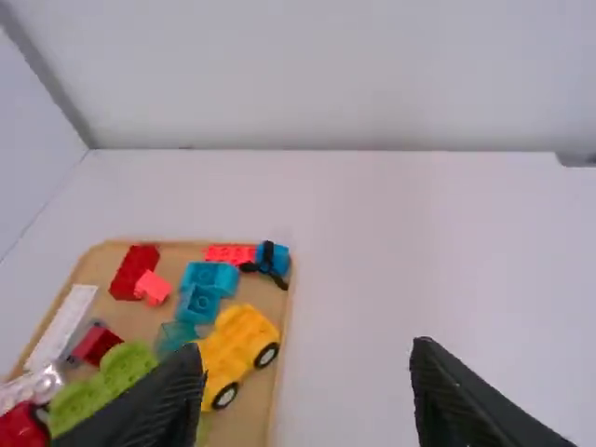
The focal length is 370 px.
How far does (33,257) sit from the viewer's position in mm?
472

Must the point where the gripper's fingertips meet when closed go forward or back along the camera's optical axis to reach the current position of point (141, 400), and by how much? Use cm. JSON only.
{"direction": "back", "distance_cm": 3.2}

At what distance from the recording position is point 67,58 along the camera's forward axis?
20.44 inches

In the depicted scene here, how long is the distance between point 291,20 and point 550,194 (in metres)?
0.382

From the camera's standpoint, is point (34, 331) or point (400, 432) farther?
point (34, 331)

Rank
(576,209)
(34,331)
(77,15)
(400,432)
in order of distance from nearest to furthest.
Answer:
(400,432) → (34,331) → (576,209) → (77,15)

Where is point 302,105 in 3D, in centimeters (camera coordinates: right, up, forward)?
(-0.6, 17.5, 52.3)

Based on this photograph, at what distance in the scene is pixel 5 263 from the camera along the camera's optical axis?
470mm

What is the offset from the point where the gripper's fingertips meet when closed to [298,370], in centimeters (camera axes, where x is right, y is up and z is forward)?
(-0.8, -10.0, 24.5)

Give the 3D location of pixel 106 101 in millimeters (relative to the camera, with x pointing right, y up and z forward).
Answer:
(-314, 197, 568)

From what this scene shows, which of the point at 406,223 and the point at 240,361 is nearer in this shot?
the point at 240,361

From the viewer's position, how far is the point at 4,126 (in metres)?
0.466

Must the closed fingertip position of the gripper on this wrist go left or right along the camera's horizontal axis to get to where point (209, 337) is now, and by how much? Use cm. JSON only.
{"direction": "left", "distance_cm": 9.2}

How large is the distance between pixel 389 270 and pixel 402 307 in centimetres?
4.6

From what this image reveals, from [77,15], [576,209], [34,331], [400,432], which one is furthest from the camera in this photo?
[77,15]

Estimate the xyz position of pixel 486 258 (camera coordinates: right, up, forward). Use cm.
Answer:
(19.7, -3.4, 39.5)

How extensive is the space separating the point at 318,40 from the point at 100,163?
15.77 inches

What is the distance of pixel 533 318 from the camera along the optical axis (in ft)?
1.135

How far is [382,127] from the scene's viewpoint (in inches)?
20.86

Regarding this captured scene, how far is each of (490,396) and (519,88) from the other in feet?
1.661

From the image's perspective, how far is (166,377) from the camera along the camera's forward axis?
71 millimetres

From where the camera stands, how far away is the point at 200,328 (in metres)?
0.374

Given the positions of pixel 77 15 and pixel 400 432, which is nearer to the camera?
pixel 400 432

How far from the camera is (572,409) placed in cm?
29.5

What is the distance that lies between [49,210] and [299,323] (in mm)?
418

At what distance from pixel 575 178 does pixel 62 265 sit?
0.658 meters

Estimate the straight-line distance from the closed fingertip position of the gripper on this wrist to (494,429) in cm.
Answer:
4.9
